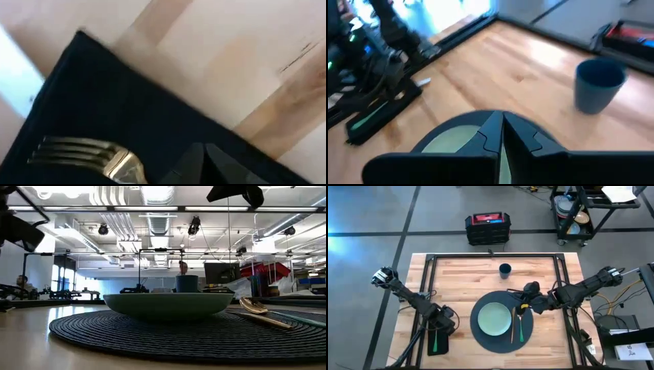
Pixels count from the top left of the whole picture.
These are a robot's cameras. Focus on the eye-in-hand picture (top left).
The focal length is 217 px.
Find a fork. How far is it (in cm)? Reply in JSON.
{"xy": [92, 160], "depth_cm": 14.8}
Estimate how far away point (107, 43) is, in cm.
12.0
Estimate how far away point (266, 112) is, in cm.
14.7
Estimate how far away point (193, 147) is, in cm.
10.0
